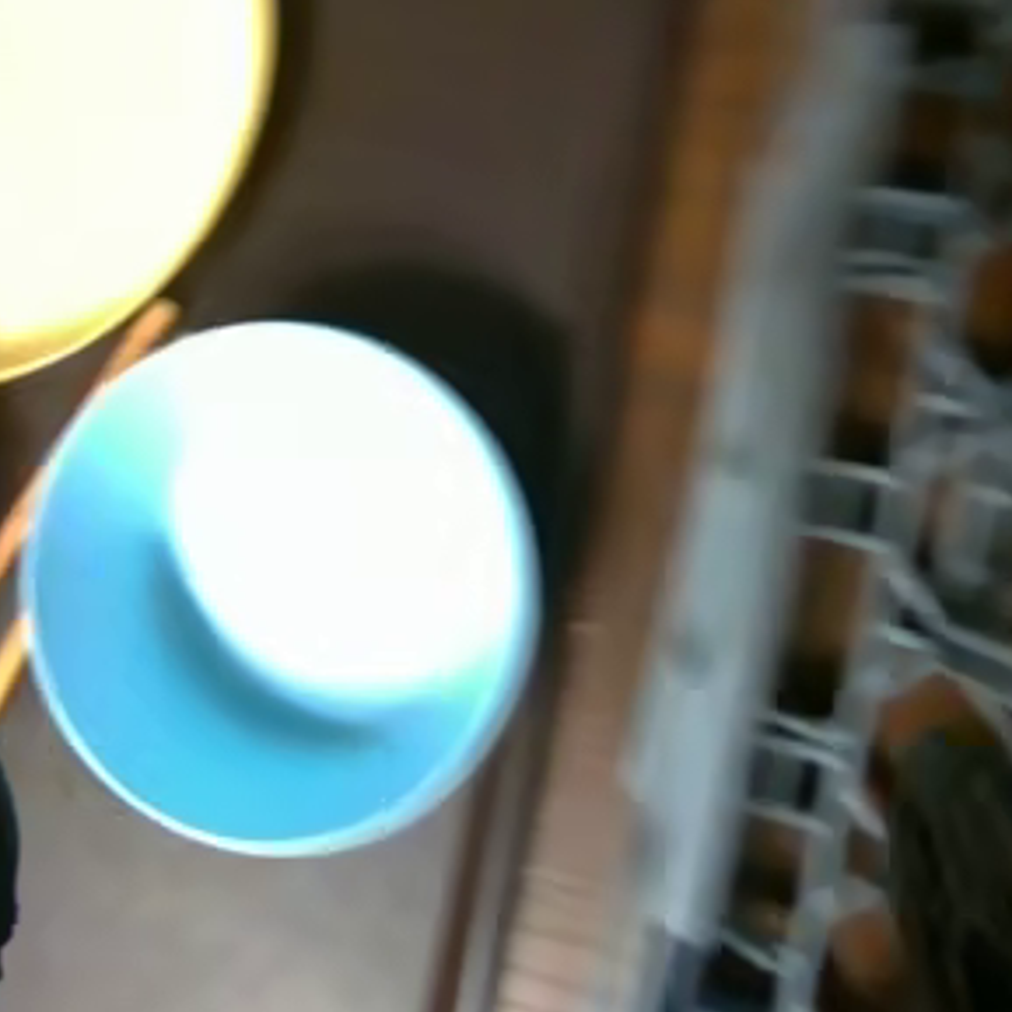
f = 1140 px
Test: the light blue bowl at [281, 772] width greater than 0.06 metres? Yes or no?

yes

How much distance separates the camera from the light blue bowl at [281, 772]? (in metres) Tell me briefly.

Around 0.281 metres.

